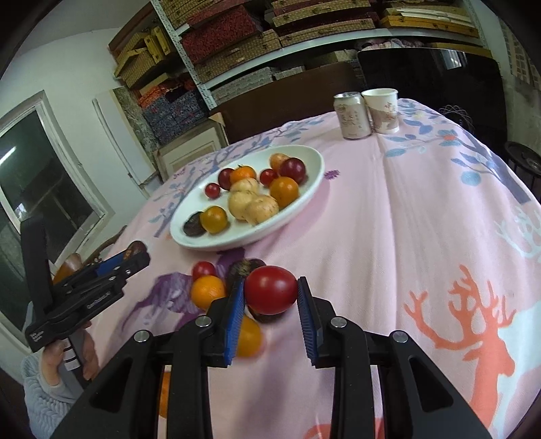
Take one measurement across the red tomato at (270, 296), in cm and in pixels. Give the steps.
Real size ≈ 2.9 cm
Edges: (270, 265), (270, 314)
Size in pixels = 314 - 265 = 49 px
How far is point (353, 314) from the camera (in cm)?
14.3
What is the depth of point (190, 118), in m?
1.253
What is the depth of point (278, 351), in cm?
14.7
